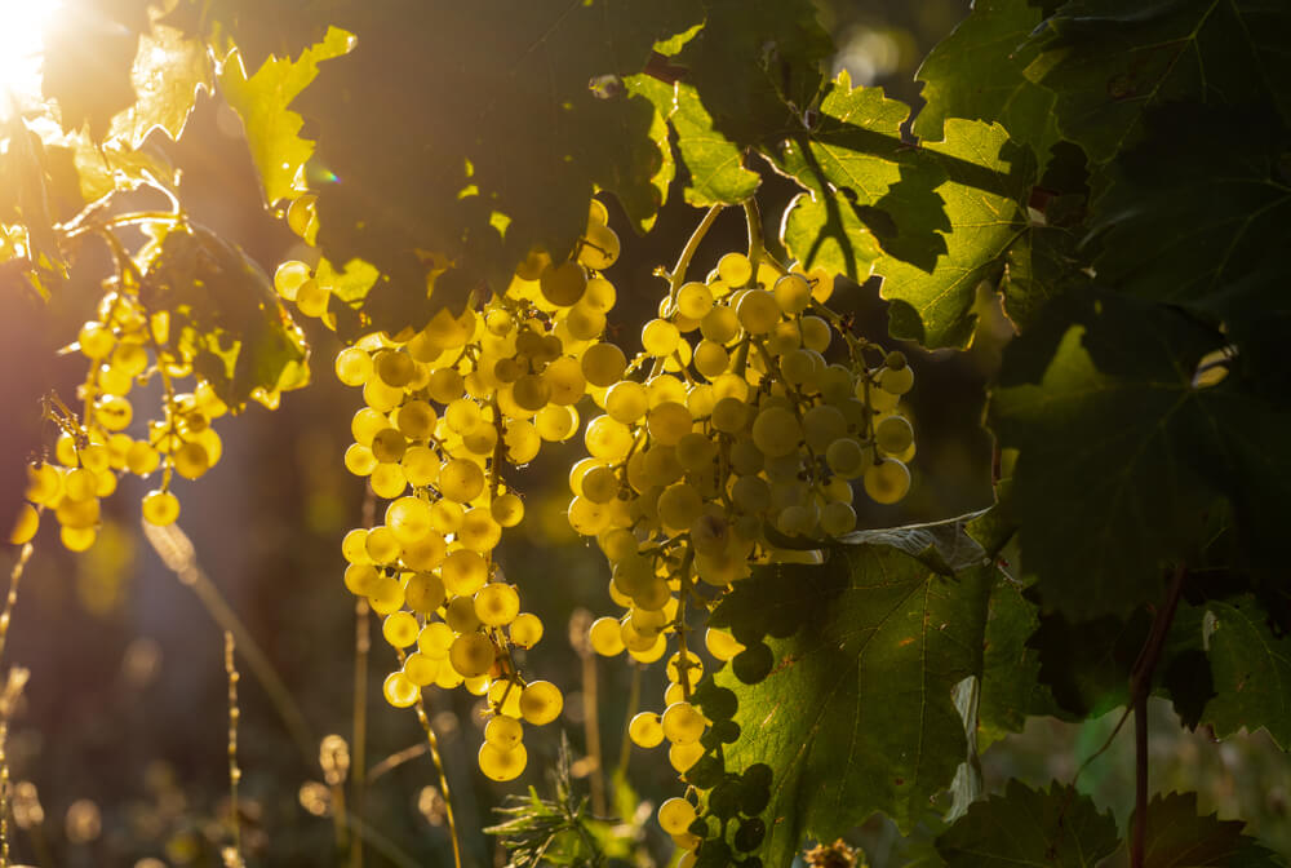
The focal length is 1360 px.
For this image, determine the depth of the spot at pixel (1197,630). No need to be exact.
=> 48 cm
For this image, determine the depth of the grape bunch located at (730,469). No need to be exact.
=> 45 cm
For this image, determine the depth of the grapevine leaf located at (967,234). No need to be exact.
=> 50 cm
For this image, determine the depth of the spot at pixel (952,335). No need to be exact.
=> 51 cm
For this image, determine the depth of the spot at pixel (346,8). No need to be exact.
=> 43 cm
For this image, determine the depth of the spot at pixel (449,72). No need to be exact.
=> 42 cm
